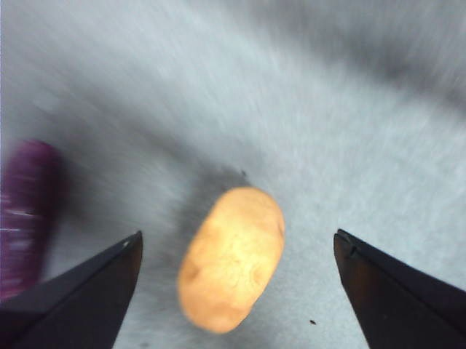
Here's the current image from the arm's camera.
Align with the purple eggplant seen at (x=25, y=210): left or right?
Left.

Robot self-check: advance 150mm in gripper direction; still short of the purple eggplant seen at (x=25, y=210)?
No.

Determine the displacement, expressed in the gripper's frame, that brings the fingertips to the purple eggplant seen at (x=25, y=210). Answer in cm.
14cm to the left, 3cm down, 9cm forward.

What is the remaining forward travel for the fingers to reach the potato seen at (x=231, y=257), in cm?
5cm.

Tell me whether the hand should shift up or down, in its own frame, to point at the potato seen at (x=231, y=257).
Down.

